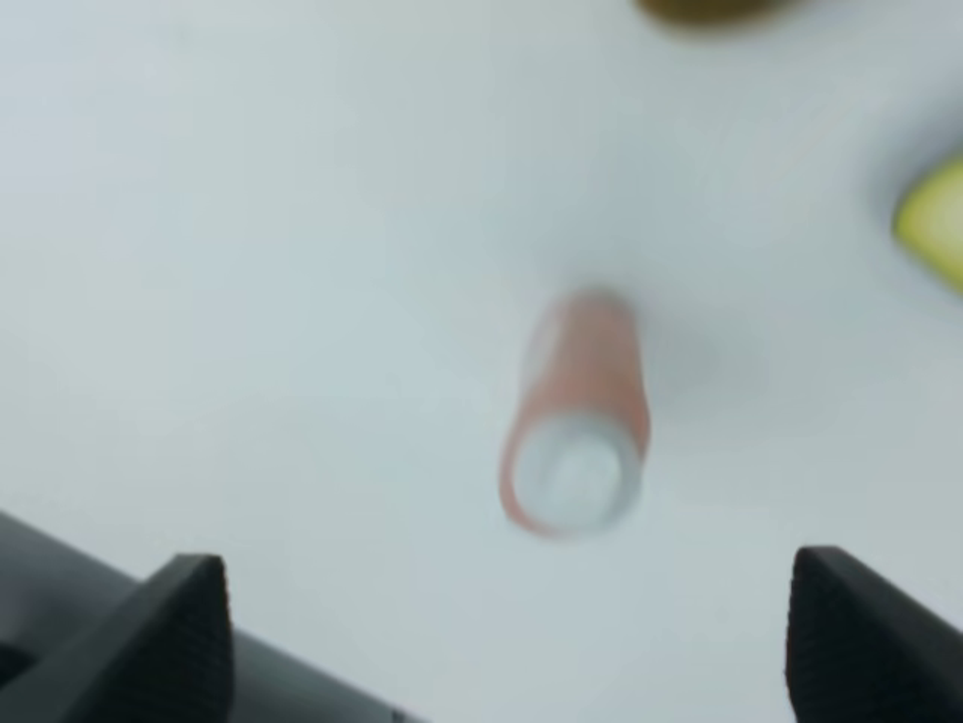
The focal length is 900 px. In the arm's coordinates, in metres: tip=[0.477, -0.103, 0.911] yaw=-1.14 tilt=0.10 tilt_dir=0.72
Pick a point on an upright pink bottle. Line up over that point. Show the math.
Upright pink bottle: pixel (578, 414)
Where the gripper would land: (507, 298)
Error right in the image ≈ 0.014 m
Error up in the image ≈ -0.002 m
Image right, in the arm's axes = (cos(yaw), sin(yaw)) = (cos(-1.14), sin(-1.14)) = (0.418, -0.909)
Image up, in the arm's axes = (-sin(yaw), cos(yaw)) = (0.909, 0.418)
Move = error right * image right + error up * image up = 0.014 * (0.418, -0.909) + (-0.002) * (0.909, 0.418) = (0.004, -0.014) m
Goal = tip + move = (0.477, -0.103) + (0.004, -0.014) = (0.481, -0.117) m
Length of the move = sqrt(0.004^2 + (-0.014)^2) = 0.015 m
Already lined up (within 0.02 m)? 0.015 < 0.02, so yes
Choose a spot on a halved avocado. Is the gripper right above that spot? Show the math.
Halved avocado: pixel (939, 220)
Where the gripper would land: (507, 298)
Error right in the image ≈ 0.119 m
Error up in the image ≈ 0.028 m
Image right, in the arm's axes = (cos(yaw), sin(yaw)) = (cos(-1.14), sin(-1.14)) = (0.418, -0.909)
Image up, in the arm's axes = (-sin(yaw), cos(yaw)) = (0.909, 0.418)
Move = error right * image right + error up * image up = 0.119 * (0.418, -0.909) + 0.028 * (0.909, 0.418) = (0.075, -0.096) m
Goal = tip + move = (0.477, -0.103) + (0.075, -0.096) = (0.552, -0.199) m
Length of the move = sqrt(0.075^2 + (-0.096)^2) = 0.122 m
Lined up (within 0.02 m)? 0.122 >= 0.02, so no
